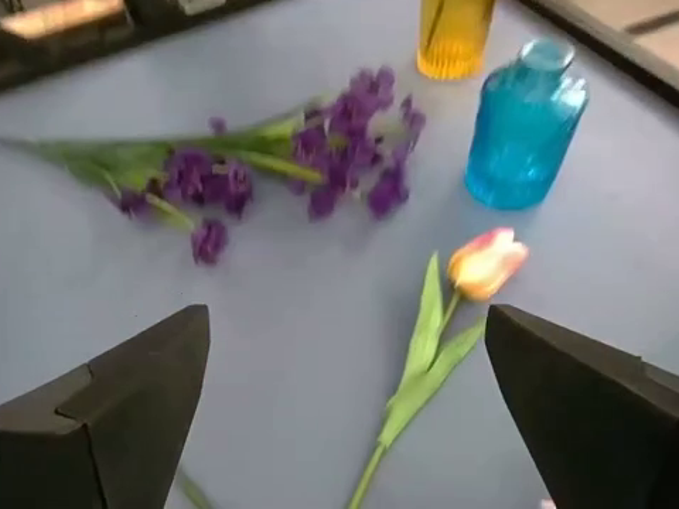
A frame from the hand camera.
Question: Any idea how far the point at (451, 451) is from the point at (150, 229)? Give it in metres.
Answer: I'd say 0.272 metres.

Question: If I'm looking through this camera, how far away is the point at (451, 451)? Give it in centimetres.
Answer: Maybe 25.9 centimetres.

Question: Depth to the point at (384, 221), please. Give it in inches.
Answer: About 13.8 inches from the camera.

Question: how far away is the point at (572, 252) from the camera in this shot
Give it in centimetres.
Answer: That's 32.4 centimetres.

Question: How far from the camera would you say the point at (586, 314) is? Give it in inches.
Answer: 11.7 inches or so.

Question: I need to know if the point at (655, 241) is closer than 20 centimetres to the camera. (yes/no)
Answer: no

